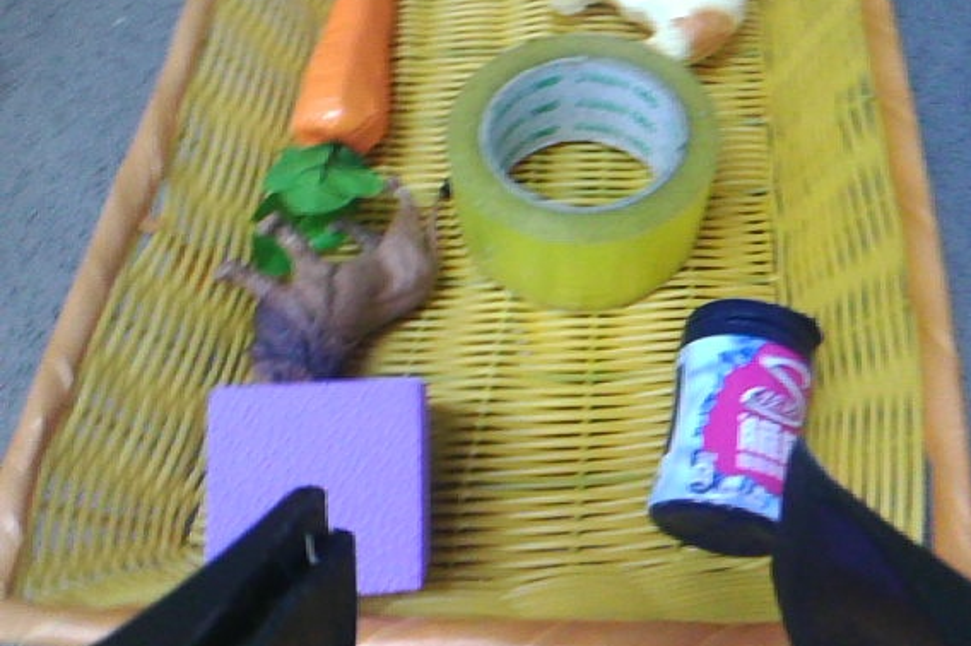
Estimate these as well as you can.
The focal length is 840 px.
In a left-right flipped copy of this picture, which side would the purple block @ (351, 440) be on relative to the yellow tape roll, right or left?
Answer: Right
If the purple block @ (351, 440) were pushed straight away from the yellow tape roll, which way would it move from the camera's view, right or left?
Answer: Left
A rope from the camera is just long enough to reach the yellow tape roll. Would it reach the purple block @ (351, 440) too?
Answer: Yes
